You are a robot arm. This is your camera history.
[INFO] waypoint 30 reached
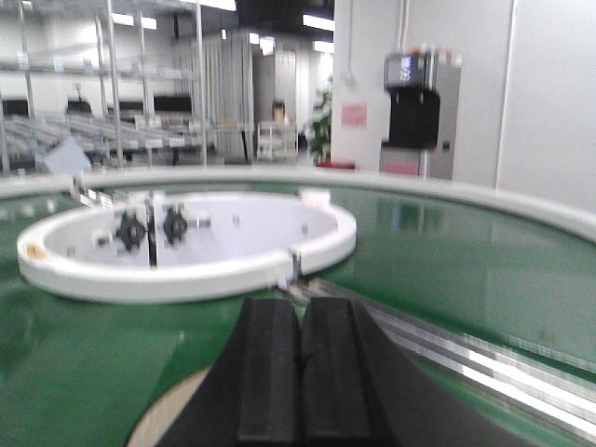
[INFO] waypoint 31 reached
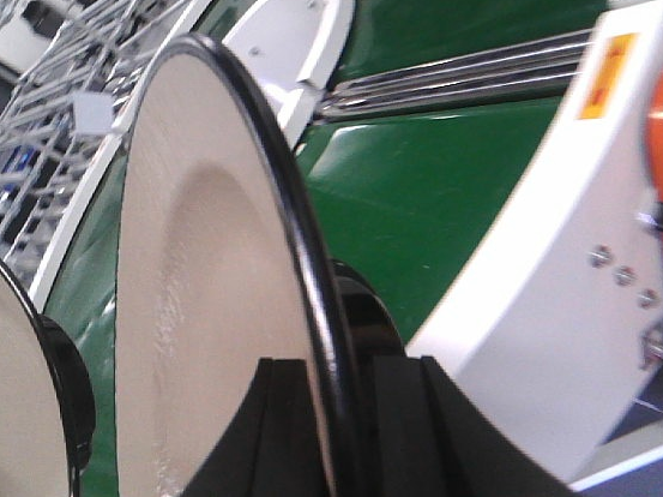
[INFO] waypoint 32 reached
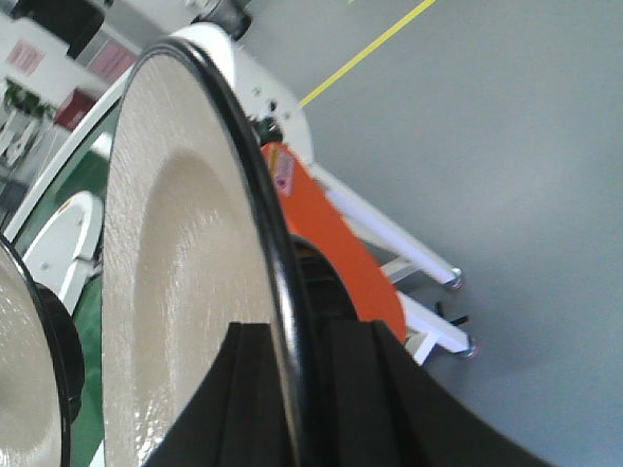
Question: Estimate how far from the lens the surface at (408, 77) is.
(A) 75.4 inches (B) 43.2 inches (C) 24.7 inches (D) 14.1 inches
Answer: A

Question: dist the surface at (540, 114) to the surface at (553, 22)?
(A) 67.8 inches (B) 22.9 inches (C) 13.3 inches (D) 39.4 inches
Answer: C

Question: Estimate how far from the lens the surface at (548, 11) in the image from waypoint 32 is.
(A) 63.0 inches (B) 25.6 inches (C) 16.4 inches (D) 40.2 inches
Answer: A

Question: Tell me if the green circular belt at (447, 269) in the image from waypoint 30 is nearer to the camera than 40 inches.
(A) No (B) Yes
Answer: B

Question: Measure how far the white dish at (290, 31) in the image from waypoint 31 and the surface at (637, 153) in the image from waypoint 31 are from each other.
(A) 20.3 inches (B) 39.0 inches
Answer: B

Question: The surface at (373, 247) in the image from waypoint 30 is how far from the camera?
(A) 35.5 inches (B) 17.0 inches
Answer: A

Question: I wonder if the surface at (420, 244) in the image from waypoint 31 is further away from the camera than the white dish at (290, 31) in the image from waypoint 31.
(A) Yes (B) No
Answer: B

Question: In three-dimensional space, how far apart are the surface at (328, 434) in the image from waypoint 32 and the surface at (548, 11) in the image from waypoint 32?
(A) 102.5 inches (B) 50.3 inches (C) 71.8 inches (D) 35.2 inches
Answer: C

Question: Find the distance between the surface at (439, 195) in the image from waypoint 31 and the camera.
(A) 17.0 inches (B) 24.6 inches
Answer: B

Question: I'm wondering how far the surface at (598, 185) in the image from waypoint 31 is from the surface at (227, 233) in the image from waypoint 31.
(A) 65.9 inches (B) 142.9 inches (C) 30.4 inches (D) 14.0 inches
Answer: D

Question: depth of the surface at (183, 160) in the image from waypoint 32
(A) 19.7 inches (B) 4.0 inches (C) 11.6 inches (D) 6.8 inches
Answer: D

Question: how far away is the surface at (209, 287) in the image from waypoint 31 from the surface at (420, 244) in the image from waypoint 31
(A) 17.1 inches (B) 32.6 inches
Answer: A

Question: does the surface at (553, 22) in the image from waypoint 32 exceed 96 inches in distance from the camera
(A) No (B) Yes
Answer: A

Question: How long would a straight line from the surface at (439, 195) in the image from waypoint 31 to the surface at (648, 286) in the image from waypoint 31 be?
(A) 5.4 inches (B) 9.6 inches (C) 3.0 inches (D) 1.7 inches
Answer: B

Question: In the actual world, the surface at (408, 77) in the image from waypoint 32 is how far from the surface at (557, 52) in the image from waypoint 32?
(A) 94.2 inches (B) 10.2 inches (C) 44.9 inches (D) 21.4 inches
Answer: D

